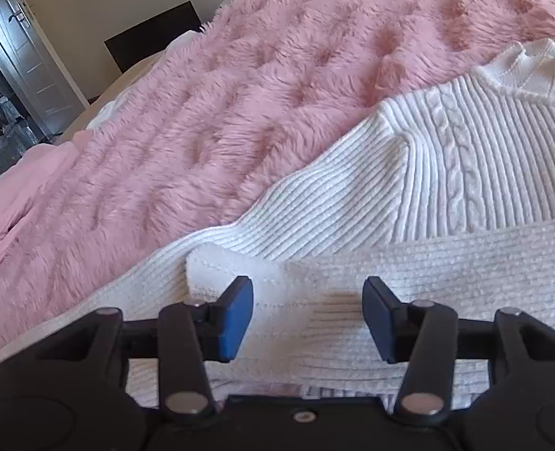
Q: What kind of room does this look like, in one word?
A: Bedroom
Q: Of the spot at x=8, y=8 and the pink fluffy blanket at x=330, y=42, which has the smaller depth?
A: The pink fluffy blanket
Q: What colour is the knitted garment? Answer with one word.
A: White
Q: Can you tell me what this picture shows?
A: A white ribbed knit garment lies on a fluffy pink blanket, with a black gripper with blue pads in front and a door in the background.
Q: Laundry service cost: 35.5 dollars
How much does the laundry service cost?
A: 35.5 dollars
